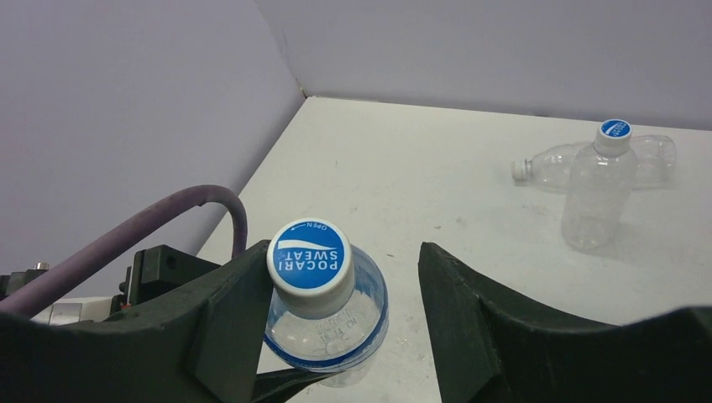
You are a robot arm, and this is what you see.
[request] If the image were flipped left-to-right, on which side of the plain bottle @ <604, 167> would the blue-and-white round screw cap @ <310, 258> be, right or left?
[reply] right
[request] If the blue-labelled bottle @ <347, 329> and the plain bottle @ <604, 167> were accidentally swapped, on which side of the blue-labelled bottle @ <347, 329> would the plain bottle @ <604, 167> then be, right or left?
[reply] left
[request] If you moved straight from the lens to each object at the same pace, which trip, to the plain bottle @ <604, 167> or the blue-labelled bottle @ <347, 329>, would be quicker?
[reply] the blue-labelled bottle
[request] If you slide a sheet of paper up over the printed photo from its bottom edge, which of the plain bottle @ <604, 167> or the blue-labelled bottle @ <347, 329> gets hidden first?
[reply] the blue-labelled bottle
